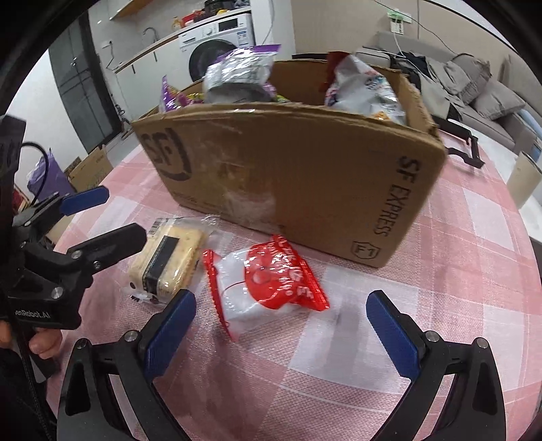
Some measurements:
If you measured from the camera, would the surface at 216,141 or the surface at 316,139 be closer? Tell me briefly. The surface at 316,139 sits closer.
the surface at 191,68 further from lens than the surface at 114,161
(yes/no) no
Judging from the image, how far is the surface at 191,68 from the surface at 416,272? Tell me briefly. Looks like 2.134 m.
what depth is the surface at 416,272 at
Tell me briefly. I'd say 0.136 m.
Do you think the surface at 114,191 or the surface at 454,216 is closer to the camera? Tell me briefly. The nearer one is the surface at 454,216.
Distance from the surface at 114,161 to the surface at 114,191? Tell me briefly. approx 2.234 m
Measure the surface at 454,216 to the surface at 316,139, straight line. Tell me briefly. ~0.192 m
